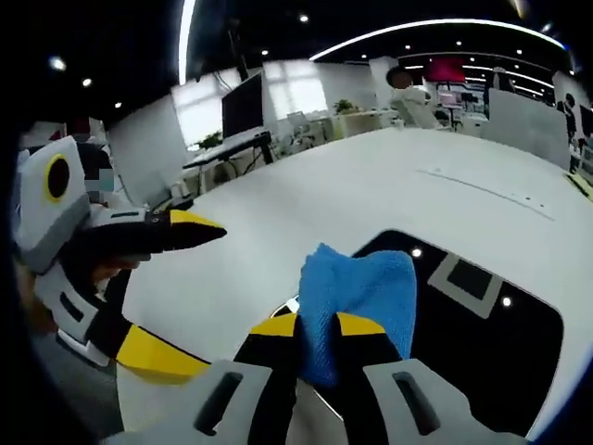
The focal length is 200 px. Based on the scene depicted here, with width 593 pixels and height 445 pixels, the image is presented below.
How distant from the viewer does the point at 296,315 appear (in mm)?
104

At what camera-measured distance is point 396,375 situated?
51 millimetres

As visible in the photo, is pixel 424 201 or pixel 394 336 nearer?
pixel 394 336

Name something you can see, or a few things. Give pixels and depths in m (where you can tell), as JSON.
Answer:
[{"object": "blue cloth", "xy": [361, 292], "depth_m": 0.121}, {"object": "mirror", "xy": [463, 324]}]

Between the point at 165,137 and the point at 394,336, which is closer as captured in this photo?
the point at 394,336

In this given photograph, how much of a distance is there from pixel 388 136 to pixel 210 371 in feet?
2.649

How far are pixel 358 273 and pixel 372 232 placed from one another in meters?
0.094

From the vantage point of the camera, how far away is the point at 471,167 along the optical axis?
0.984ft

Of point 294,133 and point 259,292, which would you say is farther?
point 294,133

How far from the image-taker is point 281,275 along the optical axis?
7.40 inches

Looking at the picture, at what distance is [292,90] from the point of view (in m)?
3.792

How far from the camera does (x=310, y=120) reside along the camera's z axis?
3.585 metres

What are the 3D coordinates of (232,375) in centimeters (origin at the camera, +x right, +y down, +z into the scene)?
(-2.7, 5.1, 4.9)

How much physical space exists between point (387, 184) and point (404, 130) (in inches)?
25.92

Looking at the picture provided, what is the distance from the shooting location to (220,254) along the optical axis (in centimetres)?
24.3

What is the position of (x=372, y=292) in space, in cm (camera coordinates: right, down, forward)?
(4.2, 4.3, 11.9)

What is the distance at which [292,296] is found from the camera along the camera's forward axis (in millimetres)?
163

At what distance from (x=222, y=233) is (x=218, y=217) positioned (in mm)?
228
